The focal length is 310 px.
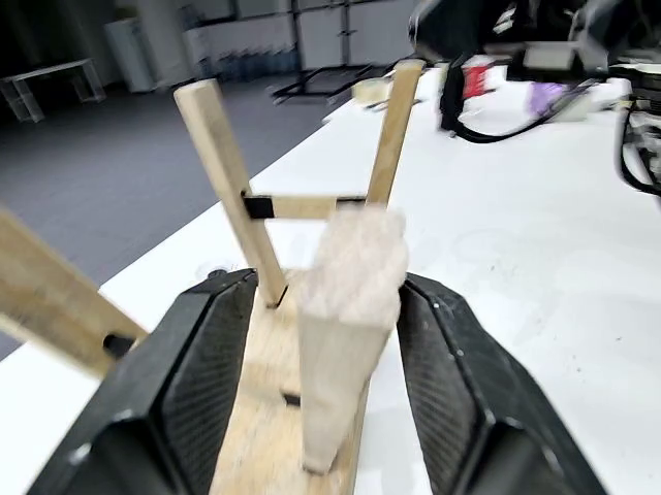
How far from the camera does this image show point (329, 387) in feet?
0.352

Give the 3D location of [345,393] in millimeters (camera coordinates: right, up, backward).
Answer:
(5, -45, -108)

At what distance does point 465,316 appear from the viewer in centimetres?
6.8

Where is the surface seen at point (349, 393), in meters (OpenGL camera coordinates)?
(0.006, -0.045, -0.108)

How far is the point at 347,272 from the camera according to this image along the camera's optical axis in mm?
84

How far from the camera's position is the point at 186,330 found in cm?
6.3

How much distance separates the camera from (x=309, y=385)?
0.110 m

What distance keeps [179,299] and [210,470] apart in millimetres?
39

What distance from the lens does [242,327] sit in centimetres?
9.5

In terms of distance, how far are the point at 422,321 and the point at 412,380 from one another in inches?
0.73

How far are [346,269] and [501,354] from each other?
4.1 cm

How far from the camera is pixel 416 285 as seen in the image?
83mm

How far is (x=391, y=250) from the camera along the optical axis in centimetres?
8.8

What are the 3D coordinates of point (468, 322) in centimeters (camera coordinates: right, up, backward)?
(2.9, -1.2, -6.6)

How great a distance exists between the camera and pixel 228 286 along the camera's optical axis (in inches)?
3.32
